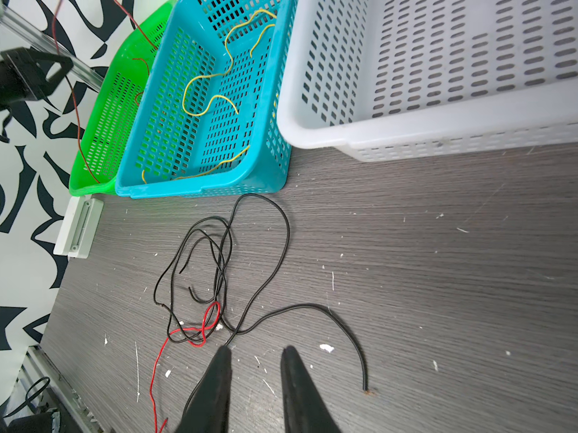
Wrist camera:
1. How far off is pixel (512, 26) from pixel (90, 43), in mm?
I'd say 829 millimetres.
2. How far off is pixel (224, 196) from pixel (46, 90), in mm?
I'd say 356 millimetres.
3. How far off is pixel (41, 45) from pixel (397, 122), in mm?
I'd say 903 millimetres.
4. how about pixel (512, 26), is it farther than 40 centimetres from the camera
no
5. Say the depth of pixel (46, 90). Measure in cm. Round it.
About 36 centimetres from the camera.
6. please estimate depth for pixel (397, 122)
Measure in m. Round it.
Pixel (397, 122) sits about 0.15 metres away.
